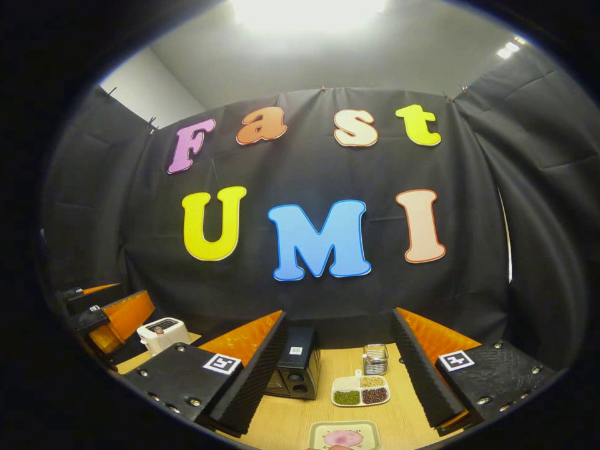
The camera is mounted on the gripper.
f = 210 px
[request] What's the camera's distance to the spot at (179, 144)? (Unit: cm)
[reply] approx. 85.2 cm
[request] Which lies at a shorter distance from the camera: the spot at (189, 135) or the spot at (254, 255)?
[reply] the spot at (254, 255)
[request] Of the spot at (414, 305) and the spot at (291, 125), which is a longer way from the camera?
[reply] the spot at (291, 125)
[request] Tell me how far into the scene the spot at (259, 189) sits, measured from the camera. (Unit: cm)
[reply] approx. 73.8 cm
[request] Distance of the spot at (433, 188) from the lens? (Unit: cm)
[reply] approx. 62.5 cm
